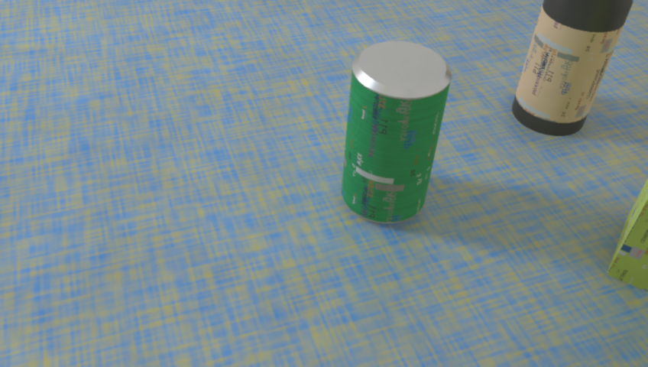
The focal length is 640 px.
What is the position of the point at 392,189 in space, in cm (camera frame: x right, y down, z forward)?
(4.9, 0.4, 45.4)

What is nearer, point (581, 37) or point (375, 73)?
point (375, 73)

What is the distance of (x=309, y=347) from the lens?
0.402 metres

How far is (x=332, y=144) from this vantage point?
0.549 m

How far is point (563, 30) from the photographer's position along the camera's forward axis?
0.510 metres

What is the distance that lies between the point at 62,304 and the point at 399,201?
0.239 m

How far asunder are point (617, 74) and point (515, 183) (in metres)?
0.222

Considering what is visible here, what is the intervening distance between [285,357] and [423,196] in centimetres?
16.3

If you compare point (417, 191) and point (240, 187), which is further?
point (240, 187)

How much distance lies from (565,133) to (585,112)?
2.5cm

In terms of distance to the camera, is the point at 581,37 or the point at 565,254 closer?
the point at 565,254

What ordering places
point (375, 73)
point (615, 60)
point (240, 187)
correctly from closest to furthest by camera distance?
point (375, 73) < point (240, 187) < point (615, 60)

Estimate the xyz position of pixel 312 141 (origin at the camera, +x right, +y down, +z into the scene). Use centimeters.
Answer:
(-1.0, -3.7, 55.2)

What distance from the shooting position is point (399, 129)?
418 mm

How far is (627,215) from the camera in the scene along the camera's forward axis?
50.2cm

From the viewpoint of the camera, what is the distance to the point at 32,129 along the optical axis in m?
0.546

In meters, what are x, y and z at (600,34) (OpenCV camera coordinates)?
(0.217, -0.117, 0.504)

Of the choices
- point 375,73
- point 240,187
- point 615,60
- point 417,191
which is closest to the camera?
point 375,73

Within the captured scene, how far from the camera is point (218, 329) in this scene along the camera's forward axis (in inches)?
16.08

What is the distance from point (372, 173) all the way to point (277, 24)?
1.018ft

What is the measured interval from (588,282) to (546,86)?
0.588 ft

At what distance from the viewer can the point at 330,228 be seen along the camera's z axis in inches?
18.78

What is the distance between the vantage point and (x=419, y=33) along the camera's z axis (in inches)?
27.40
